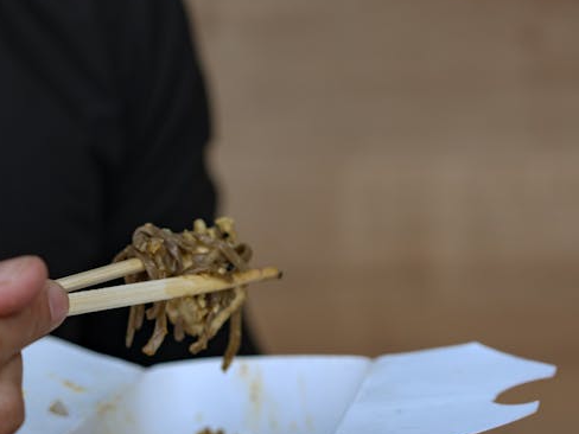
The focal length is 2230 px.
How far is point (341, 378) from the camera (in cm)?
81.0
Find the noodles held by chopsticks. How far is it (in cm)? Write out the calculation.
Location: (186, 261)
Opposite edges: (184, 231), (195, 352)
Span in pixels = sqrt((195 - 184)^2 + (352 - 231)^2) = 121 px
True span ≈ 4.1 cm
Depth = focal length * true span / span in pixels = 2230 * 4.1 / 121 = 75.6 cm
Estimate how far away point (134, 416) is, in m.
0.825
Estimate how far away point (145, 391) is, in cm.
82.9
